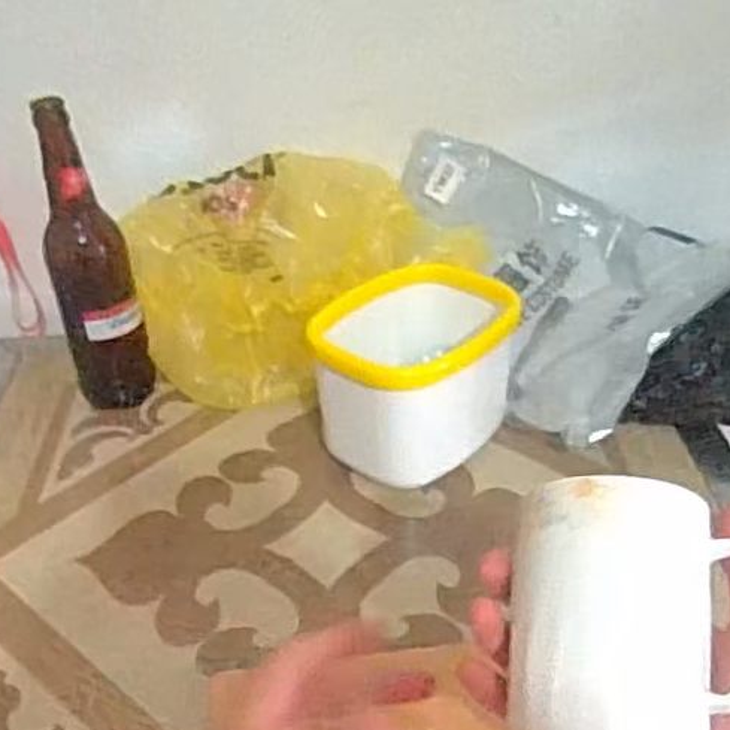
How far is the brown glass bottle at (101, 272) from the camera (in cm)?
72.4
